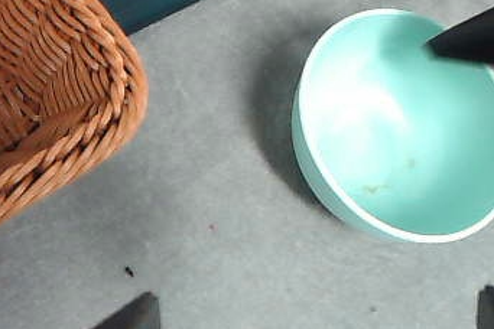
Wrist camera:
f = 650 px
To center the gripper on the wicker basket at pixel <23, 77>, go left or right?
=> Easy: left.
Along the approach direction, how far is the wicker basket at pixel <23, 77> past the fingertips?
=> The wicker basket at pixel <23, 77>: 17.7 cm.
